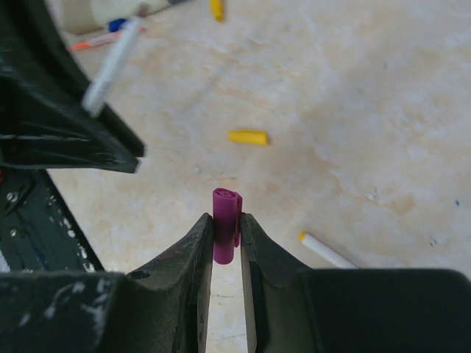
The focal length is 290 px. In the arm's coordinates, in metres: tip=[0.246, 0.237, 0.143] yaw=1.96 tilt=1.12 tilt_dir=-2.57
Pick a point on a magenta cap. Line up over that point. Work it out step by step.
Magenta cap: at (226, 200)
Where the gripper would land: (228, 217)
Offset right in the image ≈ 0.005 m
Offset up in the image ≈ 0.007 m
Image right, in the arm's axes = (cos(yaw), sin(yaw)) = (cos(1.96), sin(1.96)) = (-0.379, 0.925)
Image up, in the arm's axes = (-sin(yaw), cos(yaw)) = (-0.925, -0.379)
Move = offset right × image right + offset up × image up = 0.005 × (-0.379, 0.925) + 0.007 × (-0.925, -0.379) = (-0.008, 0.002) m
Target = tip + move = (0.246, 0.237) + (-0.008, 0.002) = (0.238, 0.239) m
Length of the move = √((-0.008)² + 0.002²) = 0.008 m
Lined up before moving (within 0.02 m)? 0.008 < 0.02, so yes
